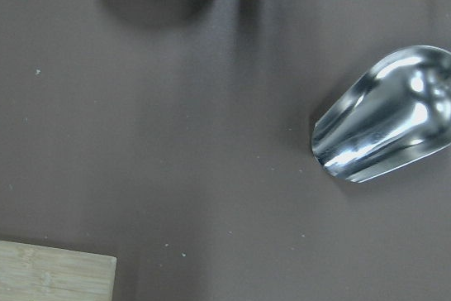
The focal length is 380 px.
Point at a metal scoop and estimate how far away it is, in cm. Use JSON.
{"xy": [391, 120], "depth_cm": 35.6}
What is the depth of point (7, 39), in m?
0.42
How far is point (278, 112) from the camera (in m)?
0.39
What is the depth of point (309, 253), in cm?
37.0
